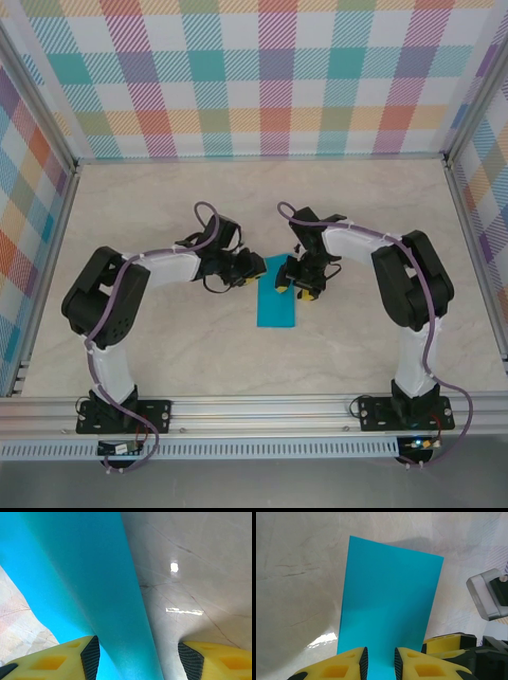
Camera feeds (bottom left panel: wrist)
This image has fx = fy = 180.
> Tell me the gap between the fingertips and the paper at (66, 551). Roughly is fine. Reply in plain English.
The Euclidean distance from the gripper fingertips to the paper at (66, 551) is 61 millimetres.
